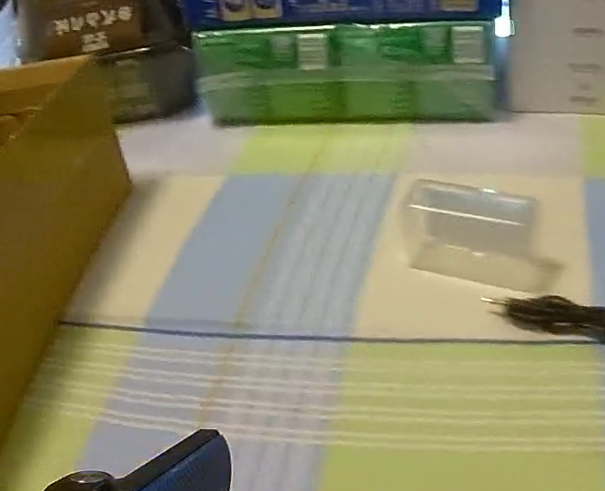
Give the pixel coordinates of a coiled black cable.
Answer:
(573, 320)

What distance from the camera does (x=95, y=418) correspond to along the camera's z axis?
394mm

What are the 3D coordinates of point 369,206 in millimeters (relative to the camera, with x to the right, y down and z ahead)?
(50, -29, 506)

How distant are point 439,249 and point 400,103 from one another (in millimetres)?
197

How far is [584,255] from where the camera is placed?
0.424 m

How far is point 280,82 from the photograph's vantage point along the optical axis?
590 mm

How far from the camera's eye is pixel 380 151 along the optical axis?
0.561m

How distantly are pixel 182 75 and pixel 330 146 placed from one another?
18.1 centimetres

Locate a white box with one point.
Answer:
[587, 1]

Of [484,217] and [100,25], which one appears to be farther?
[100,25]

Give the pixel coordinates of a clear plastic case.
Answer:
[478, 228]

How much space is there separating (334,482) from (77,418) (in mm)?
169

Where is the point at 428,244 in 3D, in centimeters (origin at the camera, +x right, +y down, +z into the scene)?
(8.0, -0.1, 42.7)

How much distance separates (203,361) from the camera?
415mm

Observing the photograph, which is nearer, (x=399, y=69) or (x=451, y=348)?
(x=451, y=348)

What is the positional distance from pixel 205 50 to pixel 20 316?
0.291 meters

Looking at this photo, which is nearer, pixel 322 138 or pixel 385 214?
pixel 385 214

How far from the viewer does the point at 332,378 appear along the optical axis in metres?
0.388

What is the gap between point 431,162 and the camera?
0.536 m

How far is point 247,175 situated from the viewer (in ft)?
1.864
